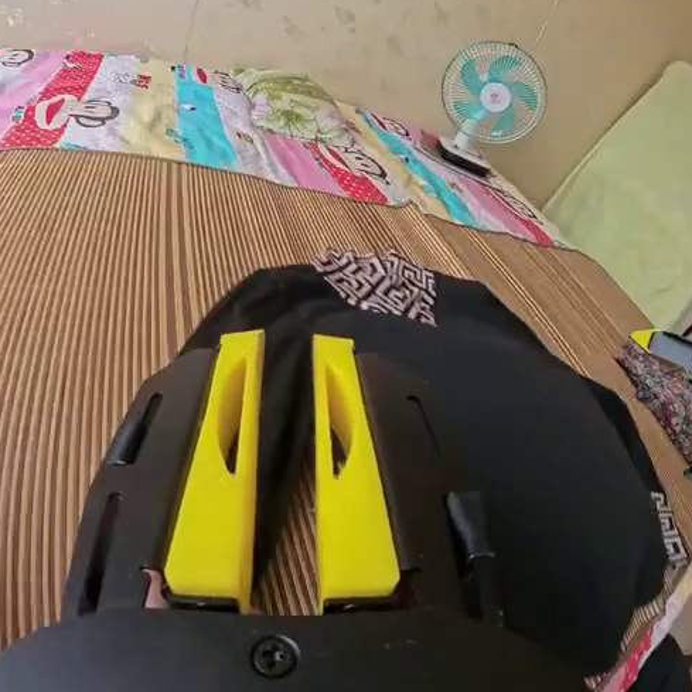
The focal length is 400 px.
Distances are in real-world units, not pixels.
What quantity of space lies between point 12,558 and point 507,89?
1542 mm

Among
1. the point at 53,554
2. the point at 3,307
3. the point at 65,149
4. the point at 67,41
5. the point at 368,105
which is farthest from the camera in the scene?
the point at 368,105

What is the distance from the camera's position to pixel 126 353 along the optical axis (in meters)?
0.320

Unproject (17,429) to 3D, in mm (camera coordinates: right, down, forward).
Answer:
(-246, 65, 232)

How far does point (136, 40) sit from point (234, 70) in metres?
0.326

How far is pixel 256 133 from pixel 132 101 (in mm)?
300

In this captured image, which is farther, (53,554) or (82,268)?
(82,268)

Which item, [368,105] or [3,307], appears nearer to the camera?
[3,307]

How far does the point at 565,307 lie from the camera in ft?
2.689

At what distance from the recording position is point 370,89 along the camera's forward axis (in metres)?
1.262

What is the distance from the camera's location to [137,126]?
24.59 inches

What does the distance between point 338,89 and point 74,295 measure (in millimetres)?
1258

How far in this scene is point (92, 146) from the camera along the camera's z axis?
52.3 cm

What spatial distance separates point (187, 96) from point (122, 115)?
0.892 ft

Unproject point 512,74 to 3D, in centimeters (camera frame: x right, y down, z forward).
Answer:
(57.0, -86.6, 107.3)

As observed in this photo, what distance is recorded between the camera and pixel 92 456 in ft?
0.814

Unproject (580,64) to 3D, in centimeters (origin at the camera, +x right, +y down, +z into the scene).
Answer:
(110.0, -123.5, 137.3)

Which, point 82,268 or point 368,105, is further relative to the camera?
point 368,105

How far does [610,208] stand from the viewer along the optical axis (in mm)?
1724

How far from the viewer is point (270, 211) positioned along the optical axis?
0.589 metres

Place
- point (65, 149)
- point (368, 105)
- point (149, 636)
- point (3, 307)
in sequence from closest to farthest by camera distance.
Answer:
point (149, 636) → point (3, 307) → point (65, 149) → point (368, 105)

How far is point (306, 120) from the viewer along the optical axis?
94.0 centimetres

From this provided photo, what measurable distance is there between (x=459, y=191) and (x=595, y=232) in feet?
3.947
